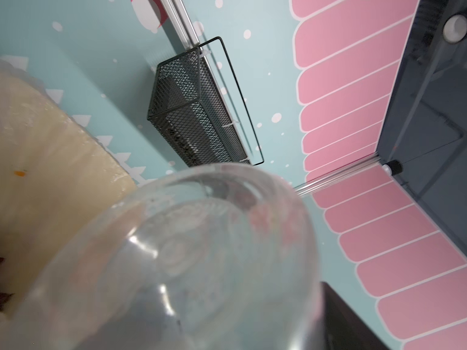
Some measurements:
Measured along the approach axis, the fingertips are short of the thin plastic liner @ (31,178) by 17 cm.
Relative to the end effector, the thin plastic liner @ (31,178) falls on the left.
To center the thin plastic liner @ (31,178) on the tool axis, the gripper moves 26 cm to the left and 3 cm down.
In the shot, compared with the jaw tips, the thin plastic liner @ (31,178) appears higher.
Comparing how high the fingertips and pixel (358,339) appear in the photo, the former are higher.
